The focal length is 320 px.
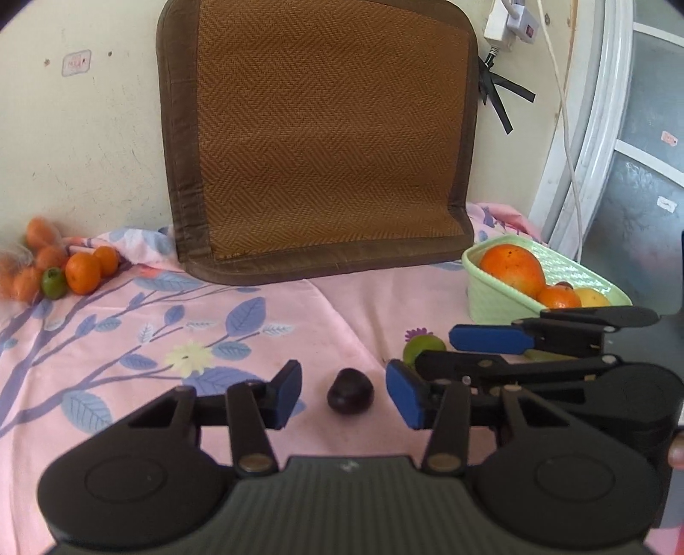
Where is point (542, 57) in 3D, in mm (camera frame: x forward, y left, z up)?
(370, -346, 423)

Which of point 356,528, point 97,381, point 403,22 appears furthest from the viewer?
point 403,22

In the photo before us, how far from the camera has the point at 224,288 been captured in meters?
0.26

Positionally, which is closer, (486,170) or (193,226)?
(193,226)

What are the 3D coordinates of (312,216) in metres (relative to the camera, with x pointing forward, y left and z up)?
(0.350, 0.041, 0.087)

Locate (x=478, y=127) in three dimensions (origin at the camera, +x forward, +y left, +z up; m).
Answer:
(0.411, -0.198, 0.253)

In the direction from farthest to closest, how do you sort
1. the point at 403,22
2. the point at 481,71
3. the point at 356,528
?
the point at 481,71, the point at 403,22, the point at 356,528

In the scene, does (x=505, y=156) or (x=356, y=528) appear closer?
(x=356, y=528)

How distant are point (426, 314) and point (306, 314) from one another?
101 mm

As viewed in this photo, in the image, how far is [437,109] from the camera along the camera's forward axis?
13.41 inches

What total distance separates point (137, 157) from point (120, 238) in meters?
0.08

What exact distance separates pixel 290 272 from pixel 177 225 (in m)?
0.14

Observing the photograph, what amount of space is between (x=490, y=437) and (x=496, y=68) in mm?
491

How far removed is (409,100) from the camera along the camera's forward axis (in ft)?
1.06

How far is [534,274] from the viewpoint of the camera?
8.84 inches

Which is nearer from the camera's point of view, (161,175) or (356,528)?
(356,528)

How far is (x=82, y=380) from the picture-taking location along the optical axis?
0.14 m

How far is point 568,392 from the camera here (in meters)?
0.10

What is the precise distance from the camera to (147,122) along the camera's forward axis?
233 mm

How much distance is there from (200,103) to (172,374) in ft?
0.81

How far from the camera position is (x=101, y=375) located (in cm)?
15.0

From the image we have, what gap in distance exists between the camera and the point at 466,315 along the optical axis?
27.3 centimetres

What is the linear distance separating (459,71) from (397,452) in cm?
42.2
